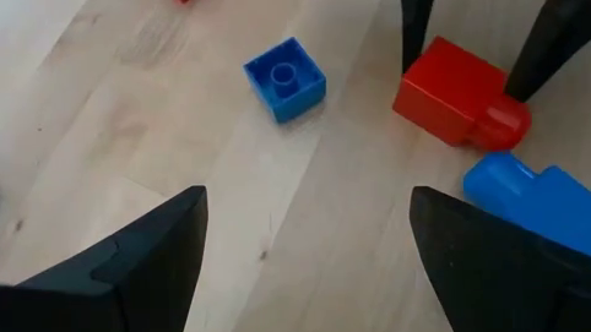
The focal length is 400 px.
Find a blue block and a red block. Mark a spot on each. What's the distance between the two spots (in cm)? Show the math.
Blue block: pixel (285, 75), depth ≈ 21.2 cm
Red block: pixel (454, 101), depth ≈ 18.0 cm
Difference in the image plane ≈ 7.8 cm
Depth difference = 21.2 - 18.0 = 3.2 cm
Distance = sqrt(difference in the image plane^2 + depth difference^2) = sqrt(7.8^2 + 3.2^2) = 8.4 cm
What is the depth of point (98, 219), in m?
0.213
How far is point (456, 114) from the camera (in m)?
0.180
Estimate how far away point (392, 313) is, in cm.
17.8
